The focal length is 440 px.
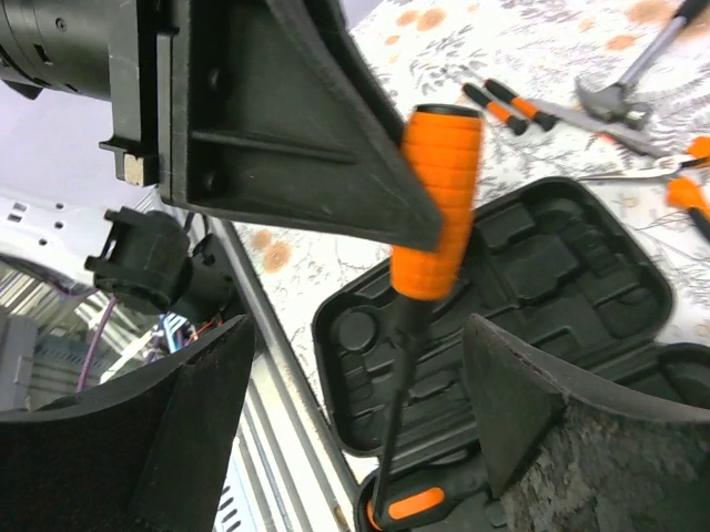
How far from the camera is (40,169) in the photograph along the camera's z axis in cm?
60.4

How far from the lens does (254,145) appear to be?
5.10 inches

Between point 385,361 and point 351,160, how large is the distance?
9.75 inches

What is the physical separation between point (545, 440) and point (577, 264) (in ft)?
0.84

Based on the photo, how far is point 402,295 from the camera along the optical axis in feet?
0.51

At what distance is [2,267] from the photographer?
67.5 cm

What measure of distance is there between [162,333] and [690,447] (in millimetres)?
561

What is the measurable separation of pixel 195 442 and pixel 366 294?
0.28 metres

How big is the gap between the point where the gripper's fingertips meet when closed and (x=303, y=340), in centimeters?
28.6

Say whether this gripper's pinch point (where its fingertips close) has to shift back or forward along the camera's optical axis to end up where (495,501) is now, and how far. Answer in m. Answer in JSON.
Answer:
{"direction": "forward", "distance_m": 0.121}

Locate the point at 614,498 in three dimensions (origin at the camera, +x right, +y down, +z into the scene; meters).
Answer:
(0.037, 0.033, 0.063)

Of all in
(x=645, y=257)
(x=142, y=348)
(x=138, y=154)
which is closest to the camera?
(x=138, y=154)

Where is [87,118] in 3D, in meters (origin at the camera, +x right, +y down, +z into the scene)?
(-0.373, -0.210, 0.589)

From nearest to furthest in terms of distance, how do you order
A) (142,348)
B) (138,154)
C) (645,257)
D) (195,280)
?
(138,154) → (645,257) → (195,280) → (142,348)

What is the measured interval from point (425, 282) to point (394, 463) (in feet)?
0.67

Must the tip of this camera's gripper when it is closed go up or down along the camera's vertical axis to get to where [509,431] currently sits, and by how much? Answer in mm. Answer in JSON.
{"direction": "down", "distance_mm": 19}

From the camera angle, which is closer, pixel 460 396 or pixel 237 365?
pixel 237 365

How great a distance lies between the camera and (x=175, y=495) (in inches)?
3.45

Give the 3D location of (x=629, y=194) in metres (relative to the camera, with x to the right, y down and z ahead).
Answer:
(0.210, -0.060, 0.334)

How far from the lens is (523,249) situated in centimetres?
33.4

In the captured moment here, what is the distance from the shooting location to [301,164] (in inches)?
5.37

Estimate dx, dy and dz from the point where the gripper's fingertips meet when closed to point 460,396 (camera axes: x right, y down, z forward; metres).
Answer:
(0.074, 0.071, 0.161)

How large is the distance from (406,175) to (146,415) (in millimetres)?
91

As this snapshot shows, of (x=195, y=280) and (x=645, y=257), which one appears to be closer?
(x=645, y=257)

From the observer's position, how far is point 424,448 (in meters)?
0.30

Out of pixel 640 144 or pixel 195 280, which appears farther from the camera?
pixel 195 280

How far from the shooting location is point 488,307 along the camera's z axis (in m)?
0.34
